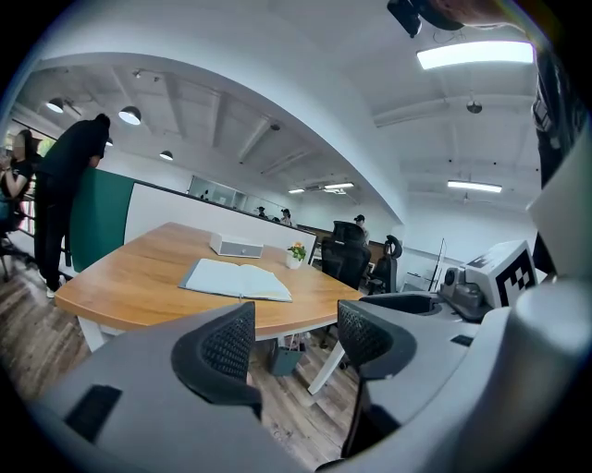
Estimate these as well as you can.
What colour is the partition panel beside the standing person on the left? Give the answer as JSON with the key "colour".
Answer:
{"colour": "green"}
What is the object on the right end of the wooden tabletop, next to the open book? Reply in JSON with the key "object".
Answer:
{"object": "small potted plant"}
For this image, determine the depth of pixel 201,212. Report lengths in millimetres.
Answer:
Estimated at 970 mm.
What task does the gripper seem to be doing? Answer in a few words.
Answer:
Approaching items on a desk
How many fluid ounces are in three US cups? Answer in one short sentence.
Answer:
Three US cups hold 24 US fluid ounces.
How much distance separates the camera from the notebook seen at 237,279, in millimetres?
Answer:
Maybe 410 mm.
